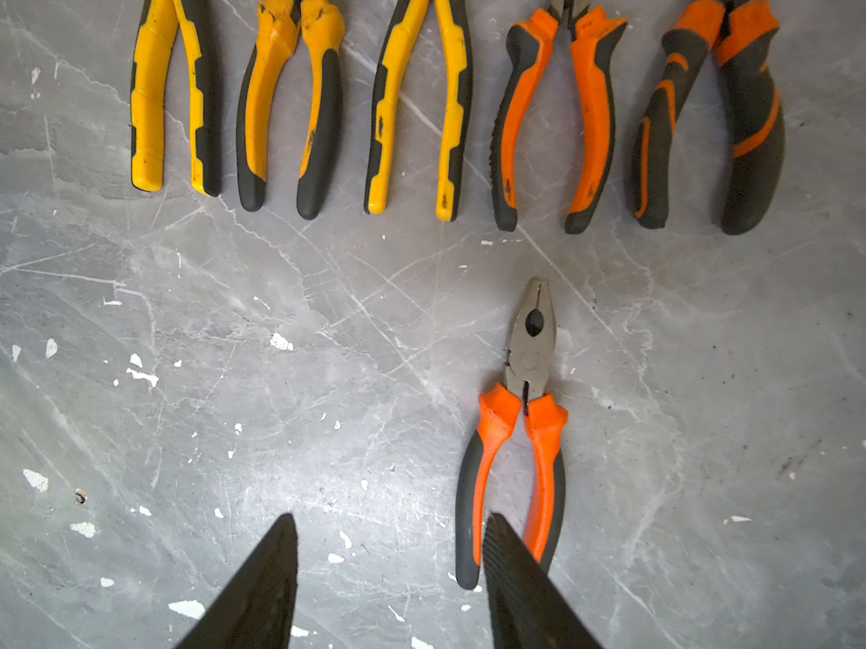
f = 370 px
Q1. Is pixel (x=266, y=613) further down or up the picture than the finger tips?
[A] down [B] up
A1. A

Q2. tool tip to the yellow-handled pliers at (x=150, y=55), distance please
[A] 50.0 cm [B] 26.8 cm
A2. B

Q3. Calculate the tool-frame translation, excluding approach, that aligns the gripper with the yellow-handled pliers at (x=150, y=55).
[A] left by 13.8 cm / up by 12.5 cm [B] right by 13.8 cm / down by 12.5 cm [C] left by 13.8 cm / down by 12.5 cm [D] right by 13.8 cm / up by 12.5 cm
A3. A

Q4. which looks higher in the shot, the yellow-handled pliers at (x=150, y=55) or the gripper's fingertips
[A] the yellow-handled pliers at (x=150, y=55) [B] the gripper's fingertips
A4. A

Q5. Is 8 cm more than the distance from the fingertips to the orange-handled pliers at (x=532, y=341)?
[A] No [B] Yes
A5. A

